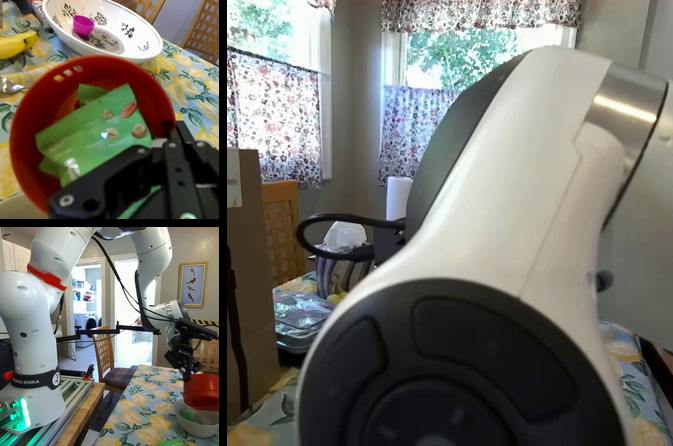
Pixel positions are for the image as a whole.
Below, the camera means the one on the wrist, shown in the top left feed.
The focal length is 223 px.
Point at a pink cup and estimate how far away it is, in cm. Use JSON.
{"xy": [84, 25], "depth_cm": 58.9}
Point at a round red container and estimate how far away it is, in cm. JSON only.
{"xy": [27, 128], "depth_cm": 15.8}
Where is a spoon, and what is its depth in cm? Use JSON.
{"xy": [1, 84], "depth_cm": 38.4}
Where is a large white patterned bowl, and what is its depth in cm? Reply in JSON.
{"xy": [134, 30], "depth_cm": 71.9}
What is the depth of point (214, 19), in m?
1.59
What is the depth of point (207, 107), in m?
0.63
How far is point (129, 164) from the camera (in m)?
0.11
